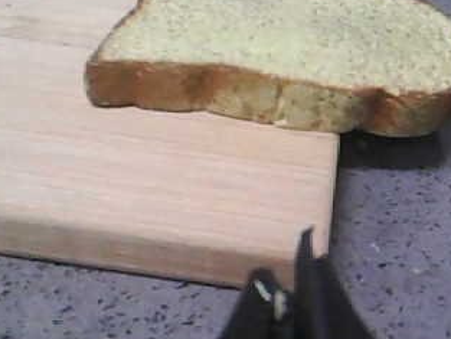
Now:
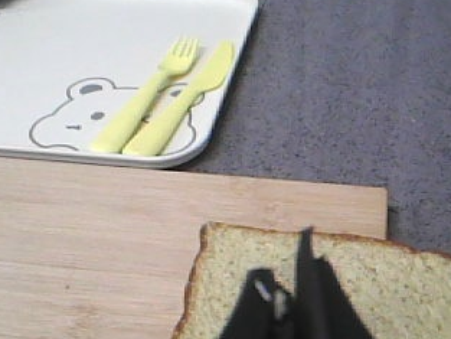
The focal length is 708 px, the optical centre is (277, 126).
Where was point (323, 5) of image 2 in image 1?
out of view
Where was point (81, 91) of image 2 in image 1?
out of view
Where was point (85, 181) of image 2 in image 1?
out of view
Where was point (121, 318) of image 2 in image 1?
[66, 27]
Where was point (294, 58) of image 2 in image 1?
out of view
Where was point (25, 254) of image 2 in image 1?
out of view
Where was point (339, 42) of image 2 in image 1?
out of view
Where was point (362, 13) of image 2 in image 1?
out of view
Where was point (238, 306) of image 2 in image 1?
on the gripper
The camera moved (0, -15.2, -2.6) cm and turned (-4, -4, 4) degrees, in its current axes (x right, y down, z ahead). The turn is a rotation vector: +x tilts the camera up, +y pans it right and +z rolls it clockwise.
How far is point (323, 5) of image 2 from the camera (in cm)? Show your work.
Match in image 1: out of view, so can't triangulate
Estimated depth ≈ 66.6 cm
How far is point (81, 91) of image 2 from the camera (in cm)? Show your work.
Match in image 1: out of view, so can't triangulate
Estimated depth ≈ 53.5 cm
